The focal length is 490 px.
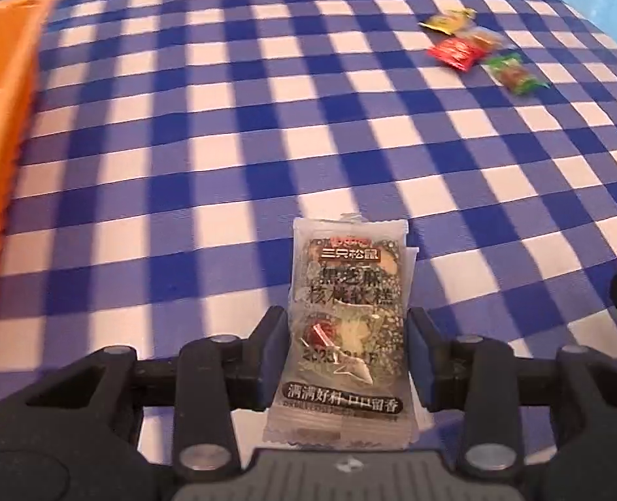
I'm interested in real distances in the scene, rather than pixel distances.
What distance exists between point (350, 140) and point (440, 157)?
5.7cm

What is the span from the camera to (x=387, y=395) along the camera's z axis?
138 millimetres

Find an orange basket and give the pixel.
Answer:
(16,100)

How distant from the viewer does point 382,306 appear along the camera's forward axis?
0.152 metres

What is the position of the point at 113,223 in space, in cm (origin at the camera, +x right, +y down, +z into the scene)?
(-10.5, -1.3, 24.9)

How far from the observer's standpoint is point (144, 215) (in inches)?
9.93

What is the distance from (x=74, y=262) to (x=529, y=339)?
0.229 meters

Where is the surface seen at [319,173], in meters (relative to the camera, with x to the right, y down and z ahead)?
(0.006, -0.044, 0.275)

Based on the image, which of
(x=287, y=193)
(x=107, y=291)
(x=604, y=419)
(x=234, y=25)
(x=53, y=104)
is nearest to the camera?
(x=604, y=419)

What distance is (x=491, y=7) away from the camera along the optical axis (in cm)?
40.7

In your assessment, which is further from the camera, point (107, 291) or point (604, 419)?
point (107, 291)

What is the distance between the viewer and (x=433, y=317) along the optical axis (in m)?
0.223

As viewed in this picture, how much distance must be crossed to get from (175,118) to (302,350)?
0.681ft

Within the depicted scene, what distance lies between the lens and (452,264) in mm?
241

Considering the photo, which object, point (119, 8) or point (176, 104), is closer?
point (176, 104)

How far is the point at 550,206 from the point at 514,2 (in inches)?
10.98

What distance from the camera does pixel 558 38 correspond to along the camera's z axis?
0.391 metres

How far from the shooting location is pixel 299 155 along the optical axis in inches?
11.14
